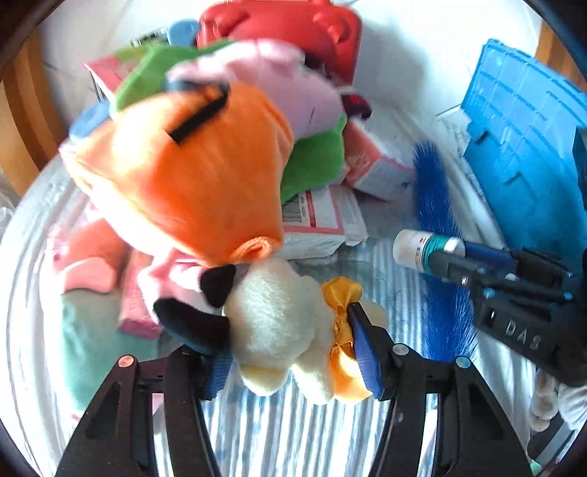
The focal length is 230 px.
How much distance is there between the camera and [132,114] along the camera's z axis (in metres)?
0.074

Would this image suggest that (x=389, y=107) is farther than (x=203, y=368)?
Yes

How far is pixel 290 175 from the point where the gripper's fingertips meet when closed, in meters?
0.101

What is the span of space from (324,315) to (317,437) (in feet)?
0.387

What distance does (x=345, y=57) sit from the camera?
0.893 feet

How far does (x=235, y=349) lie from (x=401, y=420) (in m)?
0.067

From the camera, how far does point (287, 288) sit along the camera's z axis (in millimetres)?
91

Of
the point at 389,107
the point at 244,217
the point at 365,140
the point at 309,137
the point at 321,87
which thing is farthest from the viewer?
the point at 389,107

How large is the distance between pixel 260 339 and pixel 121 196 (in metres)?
0.083

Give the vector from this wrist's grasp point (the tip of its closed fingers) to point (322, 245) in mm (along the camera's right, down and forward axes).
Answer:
(25, -37, 57)

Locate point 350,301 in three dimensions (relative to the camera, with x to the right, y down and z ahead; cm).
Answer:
(3.1, 2.8, 11.5)

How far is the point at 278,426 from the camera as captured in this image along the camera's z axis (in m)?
0.131

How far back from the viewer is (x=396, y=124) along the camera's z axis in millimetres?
385

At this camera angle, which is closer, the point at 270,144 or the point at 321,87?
the point at 270,144

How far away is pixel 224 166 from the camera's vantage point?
0.294ft

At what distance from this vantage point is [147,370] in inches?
2.49

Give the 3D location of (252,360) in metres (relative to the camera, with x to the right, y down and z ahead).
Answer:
(-0.016, 0.045, 0.082)

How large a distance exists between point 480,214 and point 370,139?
0.714 ft

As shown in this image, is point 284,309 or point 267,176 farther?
point 267,176

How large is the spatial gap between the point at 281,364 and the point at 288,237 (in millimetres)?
101

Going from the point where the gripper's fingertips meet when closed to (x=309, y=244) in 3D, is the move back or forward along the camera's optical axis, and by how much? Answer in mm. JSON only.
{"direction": "forward", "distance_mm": 51}

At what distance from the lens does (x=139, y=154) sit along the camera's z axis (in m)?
0.072

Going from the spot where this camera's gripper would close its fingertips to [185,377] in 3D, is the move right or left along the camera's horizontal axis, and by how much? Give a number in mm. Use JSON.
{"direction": "left", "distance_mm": 35}

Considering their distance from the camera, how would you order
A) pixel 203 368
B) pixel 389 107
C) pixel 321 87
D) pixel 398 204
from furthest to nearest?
pixel 389 107
pixel 398 204
pixel 321 87
pixel 203 368

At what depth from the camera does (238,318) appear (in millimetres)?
86

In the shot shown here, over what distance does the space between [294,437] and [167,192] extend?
7.12 inches

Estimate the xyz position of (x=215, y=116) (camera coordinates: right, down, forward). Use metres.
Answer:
(-0.034, -0.058, 0.083)
